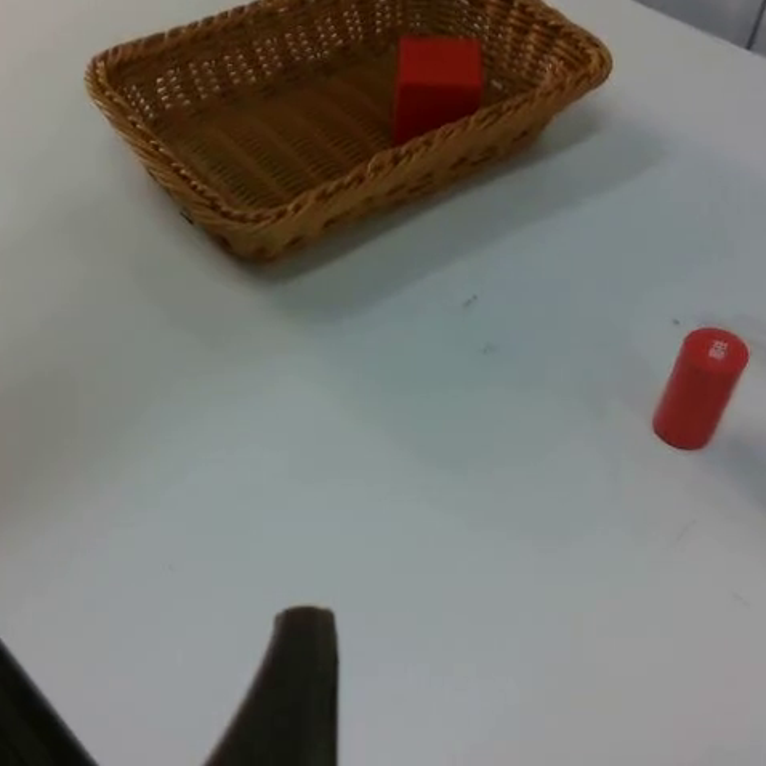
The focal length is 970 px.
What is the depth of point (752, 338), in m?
0.541
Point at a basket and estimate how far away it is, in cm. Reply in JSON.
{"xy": [253, 108], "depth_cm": 66.0}
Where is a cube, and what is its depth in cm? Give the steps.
Location: (439, 80)
Edges: (396, 90), (481, 93)
Size in pixels = sqrt((481 - 396)**2 + (93 - 90)**2) = 85 px
Real size ~ 5.0 cm
Depth = focal length * real size / size in pixels = 970 * 5.0 / 85 = 57.1 cm
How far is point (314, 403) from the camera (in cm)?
51.1
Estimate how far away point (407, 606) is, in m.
0.434
